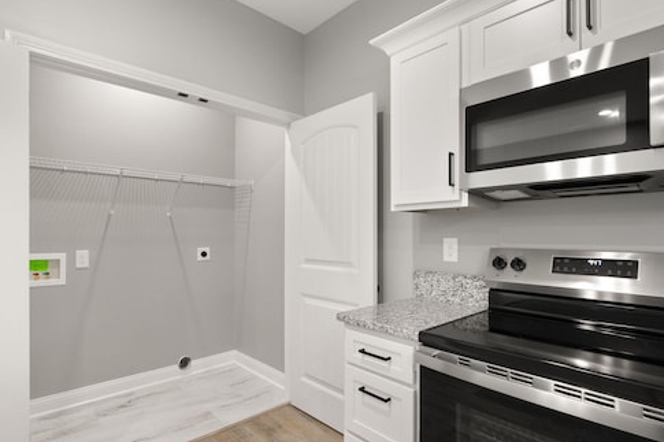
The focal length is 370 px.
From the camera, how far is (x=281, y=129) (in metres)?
3.10

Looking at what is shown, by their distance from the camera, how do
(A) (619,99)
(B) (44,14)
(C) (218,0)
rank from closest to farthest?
(A) (619,99) < (B) (44,14) < (C) (218,0)

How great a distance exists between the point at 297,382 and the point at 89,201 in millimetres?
2013

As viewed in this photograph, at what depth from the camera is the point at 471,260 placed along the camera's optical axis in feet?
6.11

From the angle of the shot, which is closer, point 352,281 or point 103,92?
point 352,281

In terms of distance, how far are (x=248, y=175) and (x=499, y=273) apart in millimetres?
2410

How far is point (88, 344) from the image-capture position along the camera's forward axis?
104 inches

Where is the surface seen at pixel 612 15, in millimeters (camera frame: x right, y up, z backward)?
(885, 646, -1257)

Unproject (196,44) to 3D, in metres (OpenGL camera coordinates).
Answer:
(-0.81, 1.04, -2.23)

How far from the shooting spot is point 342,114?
91.1 inches

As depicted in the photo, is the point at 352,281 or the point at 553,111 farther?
the point at 352,281

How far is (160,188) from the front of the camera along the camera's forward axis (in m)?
3.06

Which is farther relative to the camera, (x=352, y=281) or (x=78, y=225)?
(x=78, y=225)

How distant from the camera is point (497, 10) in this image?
4.97 feet

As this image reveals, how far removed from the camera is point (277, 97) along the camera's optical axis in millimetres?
2661

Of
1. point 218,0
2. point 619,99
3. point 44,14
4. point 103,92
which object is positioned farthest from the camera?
point 103,92

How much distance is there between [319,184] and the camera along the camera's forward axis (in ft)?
8.08

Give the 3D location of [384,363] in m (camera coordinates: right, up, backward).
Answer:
(0.20, -0.56, -1.44)

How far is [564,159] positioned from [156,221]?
9.30 feet

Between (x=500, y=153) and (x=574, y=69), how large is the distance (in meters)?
0.34

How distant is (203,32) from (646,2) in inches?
81.9

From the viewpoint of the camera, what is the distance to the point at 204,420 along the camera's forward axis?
2.38 meters

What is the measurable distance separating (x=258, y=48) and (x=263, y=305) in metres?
2.02
